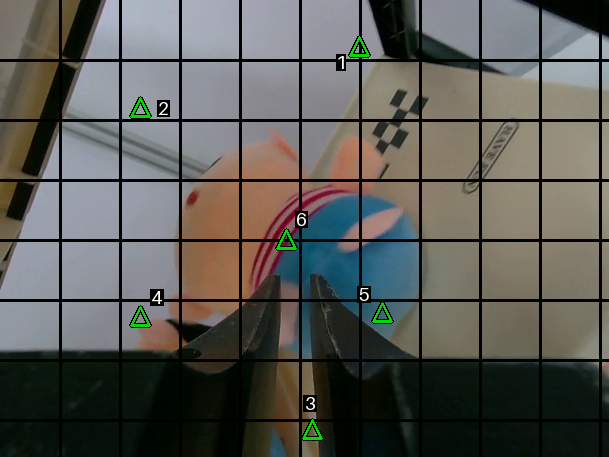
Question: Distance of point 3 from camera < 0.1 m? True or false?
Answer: false

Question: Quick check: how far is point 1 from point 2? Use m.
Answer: 0.332

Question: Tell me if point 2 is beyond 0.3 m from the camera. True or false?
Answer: true

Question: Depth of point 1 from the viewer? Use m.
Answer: 0.466

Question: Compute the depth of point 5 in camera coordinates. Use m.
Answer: 0.181

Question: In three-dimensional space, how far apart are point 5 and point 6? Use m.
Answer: 0.058

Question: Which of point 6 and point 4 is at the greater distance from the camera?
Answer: point 4

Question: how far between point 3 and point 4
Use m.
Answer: 0.413

